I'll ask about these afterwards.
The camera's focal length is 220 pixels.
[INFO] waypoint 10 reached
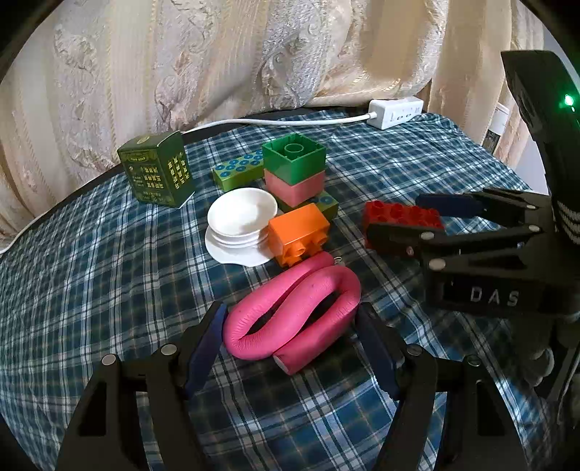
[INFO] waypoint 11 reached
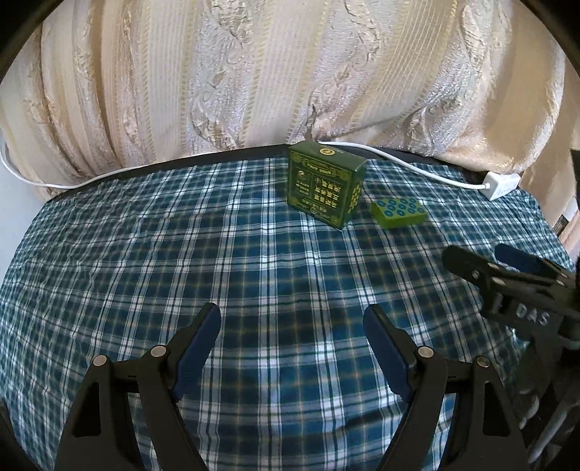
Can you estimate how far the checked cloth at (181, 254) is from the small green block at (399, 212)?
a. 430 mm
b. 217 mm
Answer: b.
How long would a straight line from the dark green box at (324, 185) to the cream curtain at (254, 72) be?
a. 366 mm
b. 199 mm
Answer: b.
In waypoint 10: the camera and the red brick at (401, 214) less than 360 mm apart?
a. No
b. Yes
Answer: b.
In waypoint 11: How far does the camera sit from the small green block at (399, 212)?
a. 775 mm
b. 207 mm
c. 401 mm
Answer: b.
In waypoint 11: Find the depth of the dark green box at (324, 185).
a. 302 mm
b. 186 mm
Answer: b.
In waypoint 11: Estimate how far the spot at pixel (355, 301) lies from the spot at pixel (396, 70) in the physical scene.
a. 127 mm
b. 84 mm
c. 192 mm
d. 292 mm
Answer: d.
